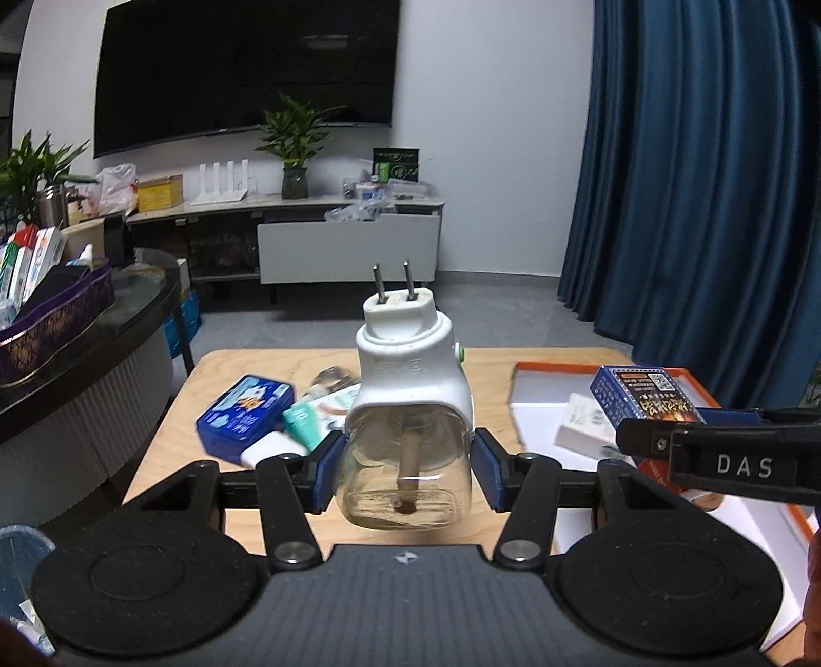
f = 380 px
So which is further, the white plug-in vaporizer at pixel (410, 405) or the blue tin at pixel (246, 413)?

The blue tin

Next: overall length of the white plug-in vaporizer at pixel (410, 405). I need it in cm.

Approximately 9.4 cm

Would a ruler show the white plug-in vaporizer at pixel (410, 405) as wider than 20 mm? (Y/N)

Y

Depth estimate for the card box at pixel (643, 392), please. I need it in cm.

Approximately 17.9 cm

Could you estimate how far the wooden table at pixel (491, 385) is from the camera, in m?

Approximately 0.416 m

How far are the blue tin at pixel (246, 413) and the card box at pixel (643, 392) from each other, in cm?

Approximately 28.9 cm

